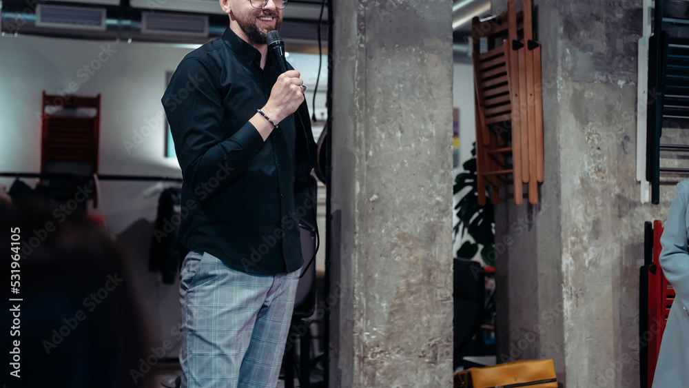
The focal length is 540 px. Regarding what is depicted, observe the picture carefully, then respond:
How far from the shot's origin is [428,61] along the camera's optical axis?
2592mm

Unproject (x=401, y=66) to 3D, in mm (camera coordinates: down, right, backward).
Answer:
(-598, 266, -2551)

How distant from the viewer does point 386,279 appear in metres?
2.46

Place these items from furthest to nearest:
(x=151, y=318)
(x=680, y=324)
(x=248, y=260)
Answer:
1. (x=151, y=318)
2. (x=680, y=324)
3. (x=248, y=260)

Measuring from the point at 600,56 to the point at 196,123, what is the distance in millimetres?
2469

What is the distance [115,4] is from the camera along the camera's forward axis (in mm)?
5559

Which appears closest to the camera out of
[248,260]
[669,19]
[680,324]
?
[248,260]

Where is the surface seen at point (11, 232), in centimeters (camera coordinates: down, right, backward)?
(28, -239, -391)

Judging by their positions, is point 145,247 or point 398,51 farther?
point 145,247

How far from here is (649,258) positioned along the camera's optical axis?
2.93 m

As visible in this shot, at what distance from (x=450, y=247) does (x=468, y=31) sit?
17.1 ft

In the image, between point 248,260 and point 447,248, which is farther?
point 447,248

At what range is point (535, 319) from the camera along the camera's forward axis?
301cm

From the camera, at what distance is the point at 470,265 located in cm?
363

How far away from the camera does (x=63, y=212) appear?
14.3 ft

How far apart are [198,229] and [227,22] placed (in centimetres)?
431

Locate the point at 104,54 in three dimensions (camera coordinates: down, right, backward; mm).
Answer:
(-1518, -2606, -5906)

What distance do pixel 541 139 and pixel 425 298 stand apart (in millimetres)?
1156

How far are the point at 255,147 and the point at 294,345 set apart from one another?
136 centimetres

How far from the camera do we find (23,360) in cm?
344

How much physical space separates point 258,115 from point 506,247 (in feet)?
7.70

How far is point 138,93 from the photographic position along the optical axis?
5.88 meters
